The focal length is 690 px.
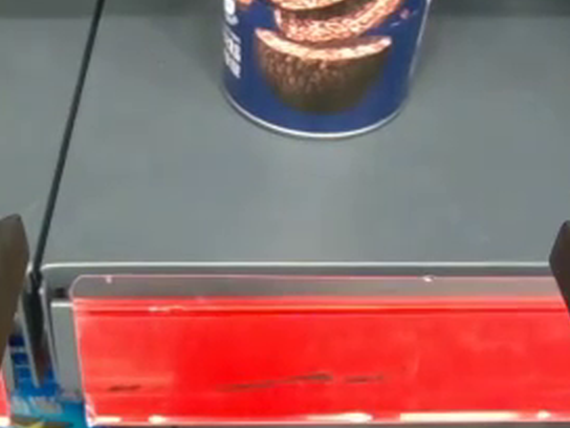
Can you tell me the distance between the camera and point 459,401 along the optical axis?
0.660ft

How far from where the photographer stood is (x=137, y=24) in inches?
11.06

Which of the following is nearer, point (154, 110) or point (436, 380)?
point (436, 380)

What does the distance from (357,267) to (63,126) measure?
0.375 feet

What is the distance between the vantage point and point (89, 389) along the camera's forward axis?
0.193 m

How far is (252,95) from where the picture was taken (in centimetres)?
23.8

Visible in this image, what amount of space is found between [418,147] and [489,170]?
2.5cm

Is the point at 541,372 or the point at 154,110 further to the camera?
the point at 154,110

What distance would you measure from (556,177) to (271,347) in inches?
4.39

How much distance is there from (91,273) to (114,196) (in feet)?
0.108

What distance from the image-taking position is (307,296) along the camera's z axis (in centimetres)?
19.0

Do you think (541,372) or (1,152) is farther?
(1,152)

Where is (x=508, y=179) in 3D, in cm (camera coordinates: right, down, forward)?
(7.3, -1.1, 22.8)

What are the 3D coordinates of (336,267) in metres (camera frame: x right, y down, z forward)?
(0.015, 0.016, 0.198)

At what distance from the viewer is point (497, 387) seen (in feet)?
0.658

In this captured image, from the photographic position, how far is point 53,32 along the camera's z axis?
0.903ft

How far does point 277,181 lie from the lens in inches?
8.80

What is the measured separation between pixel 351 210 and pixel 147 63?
103mm

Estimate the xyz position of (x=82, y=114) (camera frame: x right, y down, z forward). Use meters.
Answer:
(-0.072, -0.035, 0.242)

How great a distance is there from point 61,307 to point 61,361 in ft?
0.062

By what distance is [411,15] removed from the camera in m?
0.219
